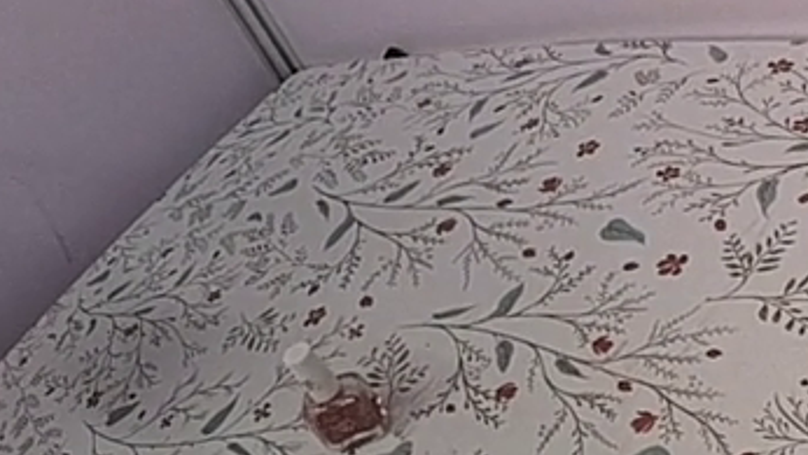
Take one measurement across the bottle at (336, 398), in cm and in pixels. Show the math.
Real size ~ 6.0 cm
Endpoints: (307, 344), (361, 444)
Size in pixels = sqrt((361 - 307)**2 + (444 - 344)**2) = 114 px
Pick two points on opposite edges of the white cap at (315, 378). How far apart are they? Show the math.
Real size ~ 3.4 cm
Endpoints: (292, 349), (332, 398)
Size in pixels = sqrt((332 - 292)**2 + (398 - 349)**2) = 63 px
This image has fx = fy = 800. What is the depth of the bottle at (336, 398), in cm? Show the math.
Distance = focal length * real size / size in pixels = 800 * 6.0 / 114 = 42.1 cm
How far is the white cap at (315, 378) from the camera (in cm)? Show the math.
Distance = focal length * real size / size in pixels = 800 * 3.4 / 63 = 43.2 cm
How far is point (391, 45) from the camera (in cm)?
83.5
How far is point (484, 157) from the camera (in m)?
0.57
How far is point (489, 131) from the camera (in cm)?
59.3
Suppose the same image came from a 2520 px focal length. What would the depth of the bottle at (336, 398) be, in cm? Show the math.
Distance = focal length * real size / size in pixels = 2520 * 6.0 / 114 = 132.6 cm
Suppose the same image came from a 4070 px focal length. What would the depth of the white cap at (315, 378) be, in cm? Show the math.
Distance = focal length * real size / size in pixels = 4070 * 3.4 / 63 = 219.7 cm
